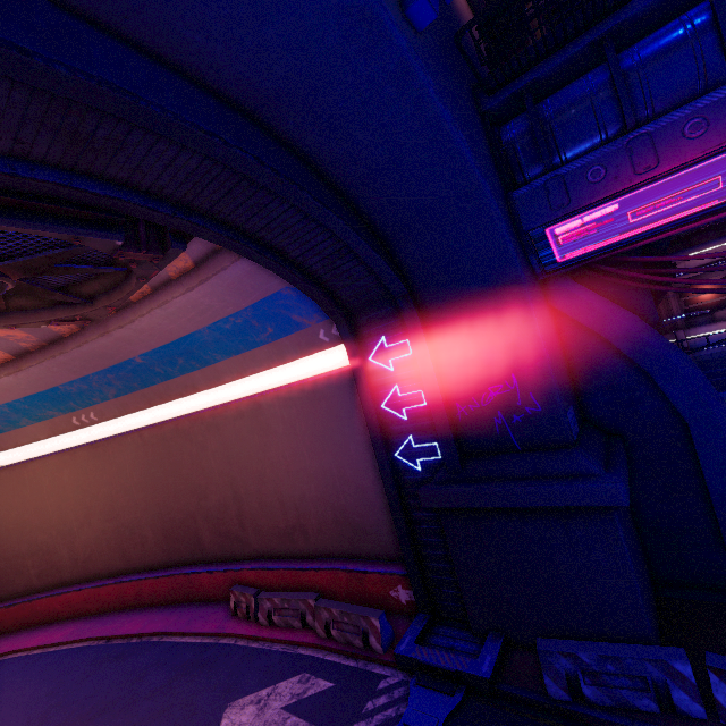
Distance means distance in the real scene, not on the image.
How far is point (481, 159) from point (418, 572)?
10400mm

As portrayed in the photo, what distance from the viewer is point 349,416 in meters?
11.8

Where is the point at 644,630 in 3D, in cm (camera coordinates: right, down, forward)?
(553, 524, 712)

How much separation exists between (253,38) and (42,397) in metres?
17.8

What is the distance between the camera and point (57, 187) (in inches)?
218

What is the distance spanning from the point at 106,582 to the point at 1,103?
19.5m

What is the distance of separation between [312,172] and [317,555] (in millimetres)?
12349

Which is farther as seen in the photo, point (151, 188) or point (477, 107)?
point (477, 107)

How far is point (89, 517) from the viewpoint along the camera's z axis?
1723 centimetres

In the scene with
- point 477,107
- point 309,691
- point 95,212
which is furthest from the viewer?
point 309,691

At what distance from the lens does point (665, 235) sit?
307 inches

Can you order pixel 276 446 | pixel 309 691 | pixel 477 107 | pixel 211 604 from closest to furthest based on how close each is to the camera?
pixel 477 107
pixel 309 691
pixel 276 446
pixel 211 604

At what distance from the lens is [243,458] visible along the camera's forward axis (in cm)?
1445

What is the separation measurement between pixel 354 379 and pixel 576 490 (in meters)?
6.00

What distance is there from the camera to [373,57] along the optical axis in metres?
5.30

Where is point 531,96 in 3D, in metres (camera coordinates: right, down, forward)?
(3.67, -5.80, 7.91)

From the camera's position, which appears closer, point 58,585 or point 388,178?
point 388,178

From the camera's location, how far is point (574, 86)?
773cm

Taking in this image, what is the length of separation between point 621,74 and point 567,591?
1059 cm

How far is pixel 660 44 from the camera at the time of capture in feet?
22.4

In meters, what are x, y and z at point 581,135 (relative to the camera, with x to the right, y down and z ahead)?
(4.69, -4.88, 7.79)

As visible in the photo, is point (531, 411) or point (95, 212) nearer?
point (95, 212)

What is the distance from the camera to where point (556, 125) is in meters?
7.88
